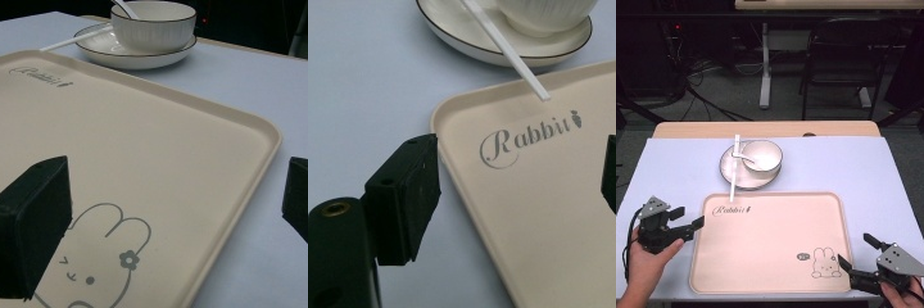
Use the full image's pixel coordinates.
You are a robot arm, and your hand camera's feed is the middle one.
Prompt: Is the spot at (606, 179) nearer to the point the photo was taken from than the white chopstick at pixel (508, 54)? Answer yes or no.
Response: Yes

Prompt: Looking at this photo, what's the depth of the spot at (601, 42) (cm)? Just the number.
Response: 31.0

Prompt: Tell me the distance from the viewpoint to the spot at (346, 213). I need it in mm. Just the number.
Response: 74

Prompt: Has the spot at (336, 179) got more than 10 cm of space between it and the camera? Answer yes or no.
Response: Yes

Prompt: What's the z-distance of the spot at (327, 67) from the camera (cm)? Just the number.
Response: 24.2

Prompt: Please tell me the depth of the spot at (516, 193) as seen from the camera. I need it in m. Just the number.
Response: 0.185

